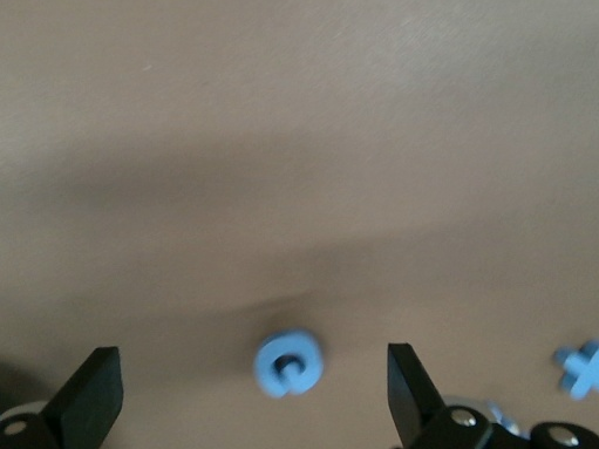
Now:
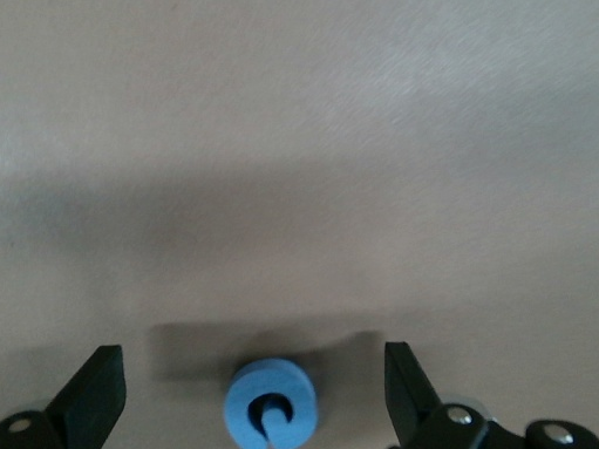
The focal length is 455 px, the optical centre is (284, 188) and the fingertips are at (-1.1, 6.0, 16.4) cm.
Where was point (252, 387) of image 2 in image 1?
[274, 351]
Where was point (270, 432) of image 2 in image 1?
[287, 380]
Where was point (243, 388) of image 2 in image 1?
[267, 352]
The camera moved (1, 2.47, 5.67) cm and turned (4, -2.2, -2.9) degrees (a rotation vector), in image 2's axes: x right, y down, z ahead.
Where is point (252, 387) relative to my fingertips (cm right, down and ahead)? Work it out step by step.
In image 1: (274, 351)
Lens distortion: small
Without the rotation = (274, 351) rotated by (-4, 2.2, 2.9) degrees = (282, 387)
Parallax in x = 282 - 252 = 30 px
Pixels from centre = 282 - 284 = -2 px
Depth = (focal length * move right - pixels from centre * move ahead) / parallax = (455 * 1 - (-2) * 5.67) / 30 = (455 - (-11.34)) / 30 = 466.34 / 30 = 15.5 cm
Right of the camera = (x - centre x) * depth / focal length = (252 - 284) * 15.5 / 455 = -1.1 cm
Down from the camera = (y - centre y) * depth / focal length = (387 - 188) * 15.5 / 455 = 6.8 cm
From the fingertips = (right, down, depth) - fingertips = (-1.1, 6.8, 15.5) - (-1.1, 6.0, 16.4) = (0.0, 0.8, -0.9) cm
Is that point where the fingertips would close? yes
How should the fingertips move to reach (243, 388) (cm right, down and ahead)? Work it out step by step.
In image 1: (267, 352)
Lens distortion: small
Without the rotation = (267, 352) rotated by (-4, 2.2, 2.9) degrees = (275, 388)
Parallax in x = 275 - 243 = 32 px
Pixels from centre = 275 - 284 = -9 px
Depth = (focal length * move right - pixels from centre * move ahead) / parallax = (455 * 1 - (-9) * 5.67) / 32 = (455 - (-51.03)) / 32 = 506.03 / 32 = 15.8 cm
Right of the camera = (x - centre x) * depth / focal length = (243 - 284) * 15.8 / 455 = -1.4 cm
Down from the camera = (y - centre y) * depth / focal length = (388 - 188) * 15.8 / 455 = 6.9 cm
From the fingertips = (right, down, depth) - fingertips = (-1.4, 6.9, 15.8) - (-1.1, 6.0, 16.4) = (-0.3, 0.9, -0.6) cm
Is that point where the fingertips would close? yes
